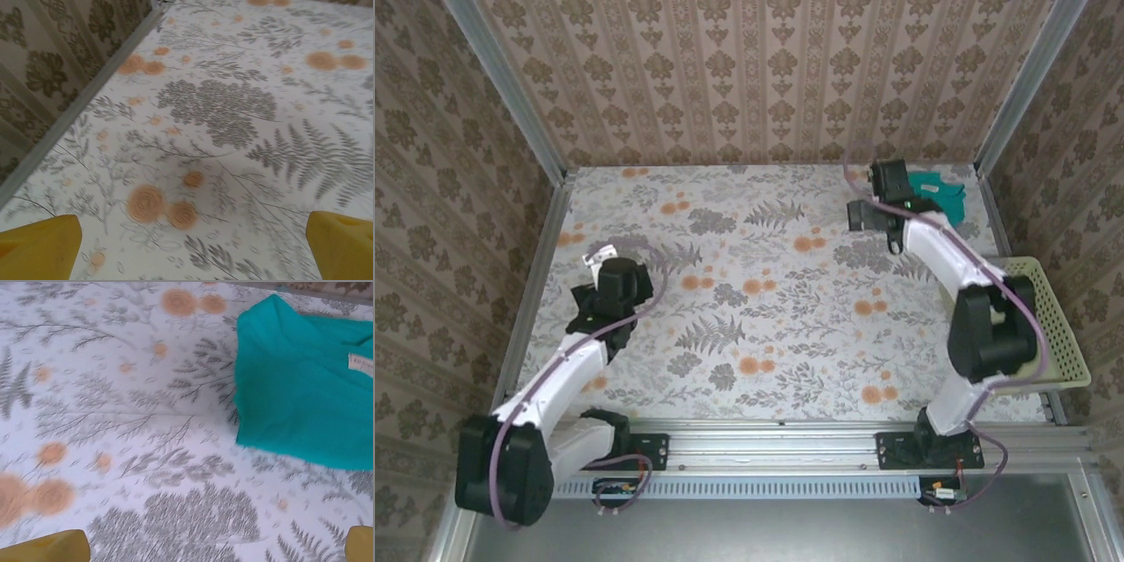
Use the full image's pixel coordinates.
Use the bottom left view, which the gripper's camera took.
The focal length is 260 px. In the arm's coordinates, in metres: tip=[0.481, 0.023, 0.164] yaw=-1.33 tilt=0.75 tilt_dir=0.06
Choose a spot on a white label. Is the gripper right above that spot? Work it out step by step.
White label: at (370, 366)
Where the gripper would land: (189, 530)
Error right in the picture ≈ 0.160 m
Error up in the picture ≈ 0.139 m
Picture right, in the arm's axes = (cos(yaw), sin(yaw)) = (cos(-1.33), sin(-1.33)) = (0.238, -0.971)
Picture up, in the arm's axes = (-sin(yaw), cos(yaw)) = (0.971, 0.238)
Move = error right · picture right + error up · picture up = 0.160 · (0.238, -0.971) + 0.139 · (0.971, 0.238) = (0.173, -0.122) m
Goal = tip + move = (0.481, 0.023) + (0.173, -0.122) = (0.654, -0.099) m
Distance to move = √(0.173² + (-0.122)²) = 0.212 m
Lined up (within 0.02 m)? 0.212 ≥ 0.02, so no
